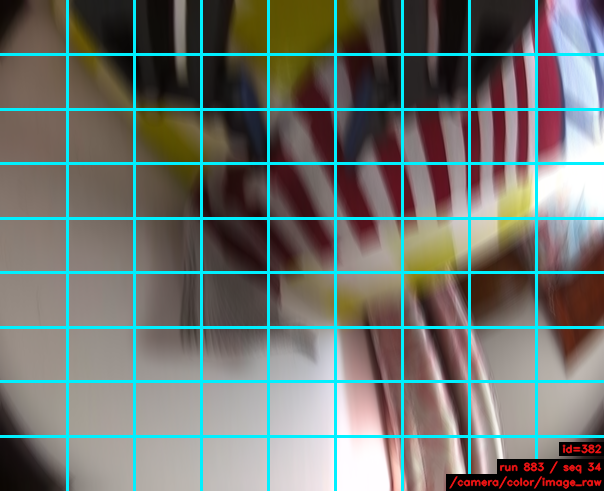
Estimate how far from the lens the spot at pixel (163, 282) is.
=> It's roughly 4 inches from the lens.
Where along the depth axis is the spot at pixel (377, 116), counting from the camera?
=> It's about 3 inches away.
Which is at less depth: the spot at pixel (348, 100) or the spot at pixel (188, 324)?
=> The spot at pixel (188, 324) is nearer.
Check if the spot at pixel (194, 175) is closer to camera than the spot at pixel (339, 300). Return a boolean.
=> True
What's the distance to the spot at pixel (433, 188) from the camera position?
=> Approximately 5 inches.
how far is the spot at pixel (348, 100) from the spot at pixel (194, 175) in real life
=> Estimated: 4 inches.
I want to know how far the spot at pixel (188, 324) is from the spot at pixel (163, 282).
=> 1 inch or so.
